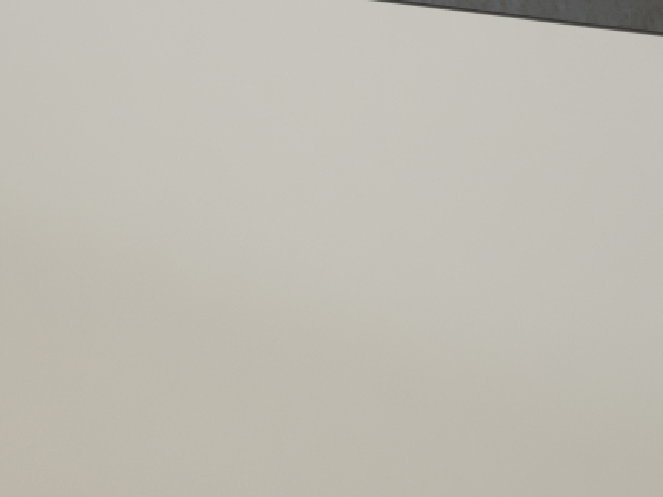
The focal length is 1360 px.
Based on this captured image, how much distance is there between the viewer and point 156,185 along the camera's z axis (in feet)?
1.22

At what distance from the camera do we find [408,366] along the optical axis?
1.11ft

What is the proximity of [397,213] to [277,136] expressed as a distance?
38 millimetres

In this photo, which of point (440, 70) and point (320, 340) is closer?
point (440, 70)

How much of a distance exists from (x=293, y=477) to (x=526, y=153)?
5.0 inches

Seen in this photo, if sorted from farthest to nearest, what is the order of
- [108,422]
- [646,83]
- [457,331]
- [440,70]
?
[108,422], [457,331], [440,70], [646,83]

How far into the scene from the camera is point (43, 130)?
15.4 inches

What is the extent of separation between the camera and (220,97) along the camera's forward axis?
345 millimetres

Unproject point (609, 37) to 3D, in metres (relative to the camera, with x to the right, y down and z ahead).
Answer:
(0.06, -0.04, 0.27)

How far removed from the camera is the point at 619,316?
30 cm

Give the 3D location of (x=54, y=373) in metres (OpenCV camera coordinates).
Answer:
(-0.08, 0.04, 0.43)

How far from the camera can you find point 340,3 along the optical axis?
1.02 feet

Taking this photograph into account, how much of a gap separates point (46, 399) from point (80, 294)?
0.04m

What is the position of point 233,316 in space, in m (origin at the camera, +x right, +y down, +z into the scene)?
(-0.03, 0.02, 0.37)

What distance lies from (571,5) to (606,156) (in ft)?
0.11

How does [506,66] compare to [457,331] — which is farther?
[457,331]

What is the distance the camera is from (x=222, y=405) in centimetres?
38

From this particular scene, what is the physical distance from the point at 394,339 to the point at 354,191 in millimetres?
38

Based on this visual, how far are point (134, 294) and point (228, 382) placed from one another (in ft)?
0.12

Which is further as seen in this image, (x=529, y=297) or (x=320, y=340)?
(x=320, y=340)

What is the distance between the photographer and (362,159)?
32 centimetres

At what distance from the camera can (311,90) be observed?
326 millimetres

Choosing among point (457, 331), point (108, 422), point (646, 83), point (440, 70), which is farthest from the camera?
point (108, 422)
